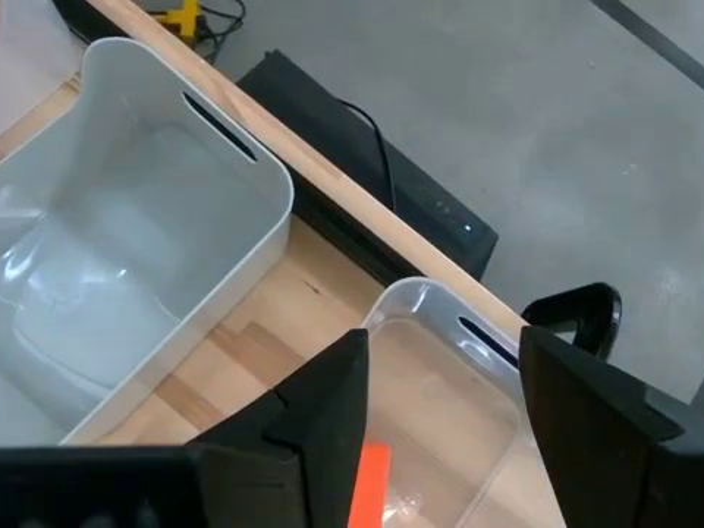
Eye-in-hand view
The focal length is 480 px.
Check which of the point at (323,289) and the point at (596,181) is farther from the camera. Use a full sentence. Of the point at (323,289) and the point at (596,181), the one with the larger depth is the point at (596,181).
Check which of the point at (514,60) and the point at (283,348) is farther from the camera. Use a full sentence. Of the point at (514,60) and the point at (283,348), the one with the larger depth is the point at (514,60).
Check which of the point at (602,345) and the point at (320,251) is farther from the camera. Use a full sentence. Of the point at (602,345) and the point at (320,251), the one with the larger depth is the point at (320,251).
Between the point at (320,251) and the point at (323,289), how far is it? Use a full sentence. The 3D distance between the point at (323,289) and the point at (320,251) comes to 26 millimeters.
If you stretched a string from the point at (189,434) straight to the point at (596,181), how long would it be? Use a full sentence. The vector from the point at (189,434) to the point at (596,181) has a length of 1323 millimeters.
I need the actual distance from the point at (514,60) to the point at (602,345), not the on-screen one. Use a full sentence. The point at (602,345) lies at a distance from the point at (514,60) of about 1325 millimeters.
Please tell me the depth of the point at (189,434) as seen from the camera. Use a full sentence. In camera coordinates, the point at (189,434) has a depth of 301 millimeters.
